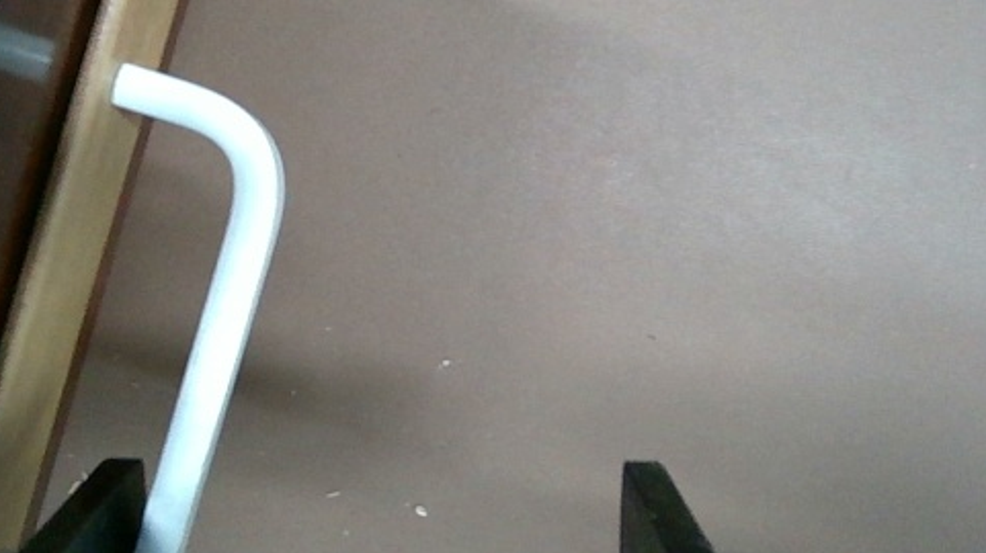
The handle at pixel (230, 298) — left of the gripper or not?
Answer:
Yes
